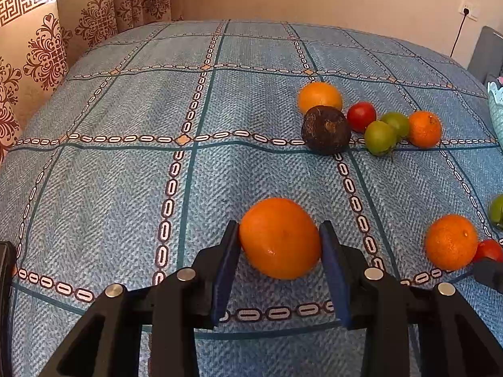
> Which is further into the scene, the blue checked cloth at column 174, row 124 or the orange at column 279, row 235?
The blue checked cloth
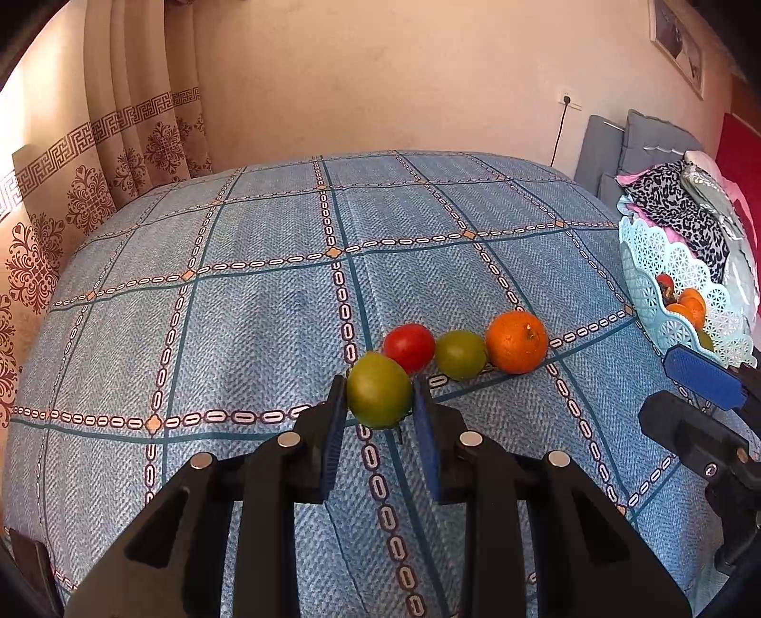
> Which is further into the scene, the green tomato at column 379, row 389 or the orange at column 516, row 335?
The orange
